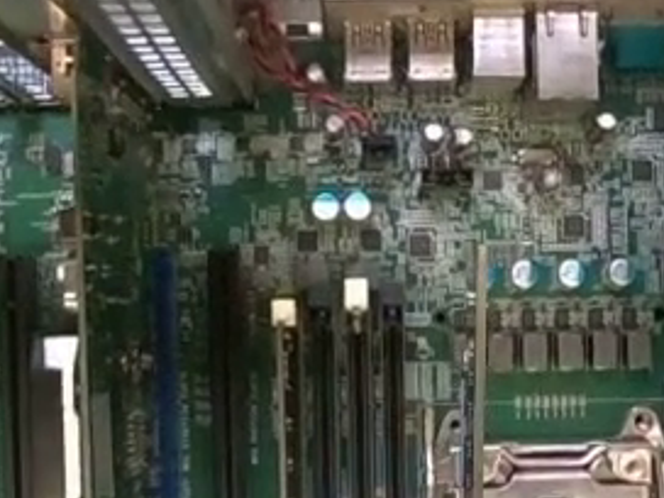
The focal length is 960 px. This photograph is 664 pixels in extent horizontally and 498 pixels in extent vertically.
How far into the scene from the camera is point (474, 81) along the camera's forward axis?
0.272 metres

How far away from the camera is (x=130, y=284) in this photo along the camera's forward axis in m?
0.253

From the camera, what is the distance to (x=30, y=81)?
0.270 meters

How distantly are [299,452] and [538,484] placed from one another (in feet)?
0.234

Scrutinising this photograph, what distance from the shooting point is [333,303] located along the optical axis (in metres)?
0.275

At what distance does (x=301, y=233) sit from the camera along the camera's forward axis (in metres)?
0.291

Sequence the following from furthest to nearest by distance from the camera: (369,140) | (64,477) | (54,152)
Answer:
(54,152), (369,140), (64,477)

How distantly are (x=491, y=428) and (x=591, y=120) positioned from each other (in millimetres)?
97

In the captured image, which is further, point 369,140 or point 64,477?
point 369,140

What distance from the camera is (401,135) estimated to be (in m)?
0.292

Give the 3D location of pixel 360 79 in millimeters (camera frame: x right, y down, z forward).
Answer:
(8, -47, 279)

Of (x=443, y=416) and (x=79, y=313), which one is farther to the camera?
(x=443, y=416)

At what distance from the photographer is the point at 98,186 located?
23.3 centimetres

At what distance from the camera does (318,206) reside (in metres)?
0.283

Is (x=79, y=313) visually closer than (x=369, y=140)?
Yes

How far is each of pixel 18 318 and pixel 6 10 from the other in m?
0.103

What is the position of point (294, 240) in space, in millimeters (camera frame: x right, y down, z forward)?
(-11, -2, 291)

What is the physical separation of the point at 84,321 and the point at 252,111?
100mm

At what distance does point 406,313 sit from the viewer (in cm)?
28.7

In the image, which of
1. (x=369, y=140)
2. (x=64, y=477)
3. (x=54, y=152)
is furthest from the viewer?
(x=54, y=152)

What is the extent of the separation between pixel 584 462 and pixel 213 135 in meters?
0.147

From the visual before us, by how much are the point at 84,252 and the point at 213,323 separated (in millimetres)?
70

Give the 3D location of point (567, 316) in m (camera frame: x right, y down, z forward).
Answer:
(0.070, 0.020, 0.284)
